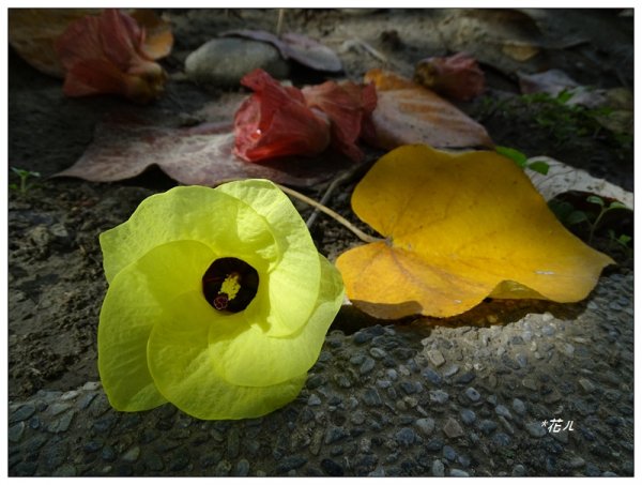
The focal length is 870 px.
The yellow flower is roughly 8 centimetres across.
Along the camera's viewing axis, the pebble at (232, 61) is 44 centimetres out.
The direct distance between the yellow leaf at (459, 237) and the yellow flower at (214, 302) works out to 10 centimetres.
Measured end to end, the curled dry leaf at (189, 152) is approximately 12 centimetres.
